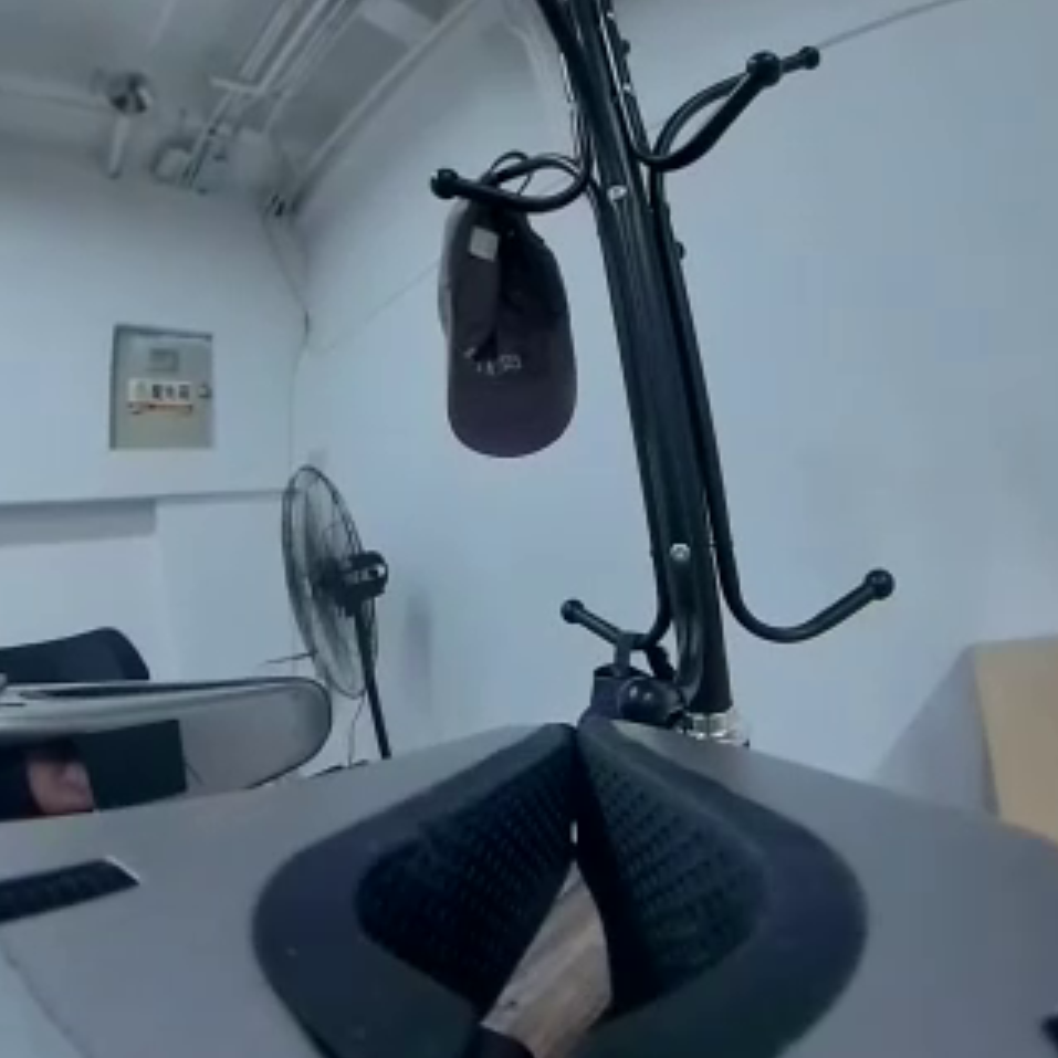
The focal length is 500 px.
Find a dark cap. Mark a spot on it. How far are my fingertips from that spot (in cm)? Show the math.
Where the fingertips would meet: at (546, 718), depth: about 10.7 cm
Dark cap: at (502, 286), depth: about 52.2 cm
Ahead = object depth - fingertip depth = 52.2 - 10.7 = 41.5 cm
Right of the fingertips: about -7.5 cm
Down from the fingertips: about -26.6 cm
Total distance = sqrt(ahead^2 + right^2 + down^2) = sqrt(41.5^2 + (-7.5)^2 + (-26.6)^2) = 49.9 cm
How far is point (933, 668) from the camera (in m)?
0.91
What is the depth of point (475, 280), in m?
0.50
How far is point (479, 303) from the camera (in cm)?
50.4
